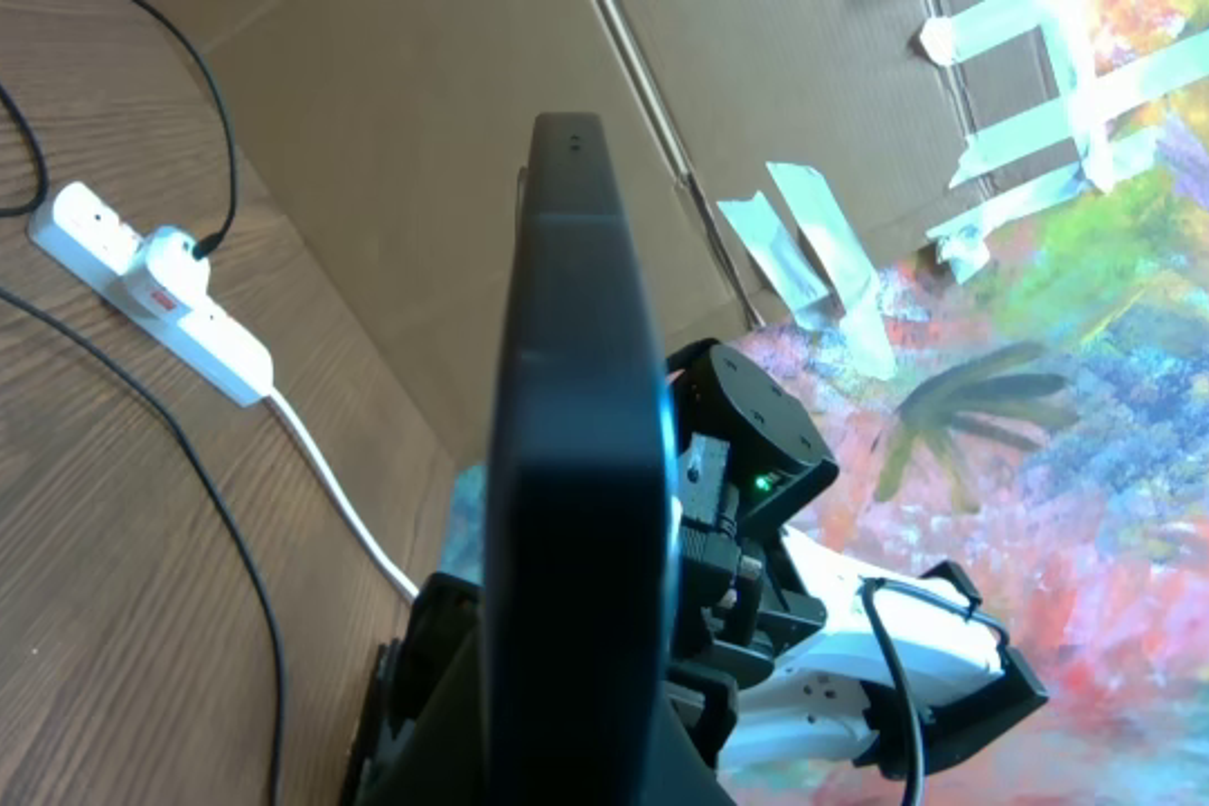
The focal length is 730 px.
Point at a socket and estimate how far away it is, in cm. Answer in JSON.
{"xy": [130, 267], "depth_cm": 50.0}
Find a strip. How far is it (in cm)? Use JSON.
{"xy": [1042, 193], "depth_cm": 86.8}
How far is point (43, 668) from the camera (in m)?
0.35
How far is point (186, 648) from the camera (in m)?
0.44
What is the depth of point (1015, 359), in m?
0.97
